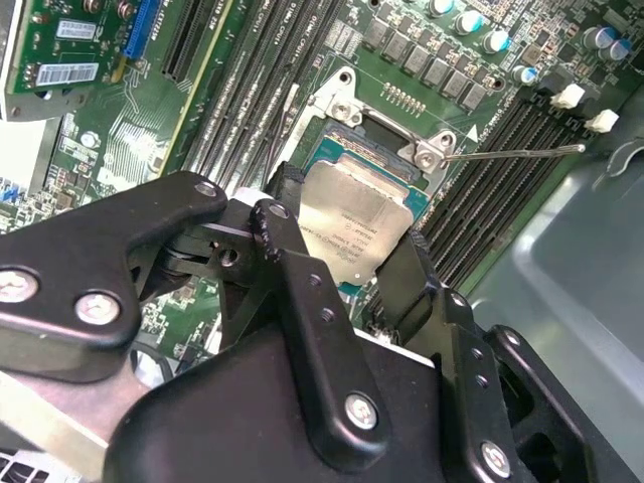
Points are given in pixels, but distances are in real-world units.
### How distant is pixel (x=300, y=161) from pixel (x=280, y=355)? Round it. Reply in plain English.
Measured point to point, pixel (x=280, y=355) and pixel (x=300, y=161) are 13 centimetres apart.

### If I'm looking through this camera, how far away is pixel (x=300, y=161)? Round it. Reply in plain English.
The camera is separated from pixel (x=300, y=161) by 19 centimetres.

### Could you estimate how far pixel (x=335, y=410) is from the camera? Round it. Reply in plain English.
The estimated depth of pixel (x=335, y=410) from the camera is 6 centimetres.

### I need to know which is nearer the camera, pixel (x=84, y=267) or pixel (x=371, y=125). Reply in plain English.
Comparing how far pixel (x=84, y=267) and pixel (x=371, y=125) are from the camera, the nearer is pixel (x=84, y=267).

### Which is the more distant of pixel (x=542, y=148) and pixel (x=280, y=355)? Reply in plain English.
As for pixel (x=542, y=148) and pixel (x=280, y=355), the farther away is pixel (x=542, y=148).

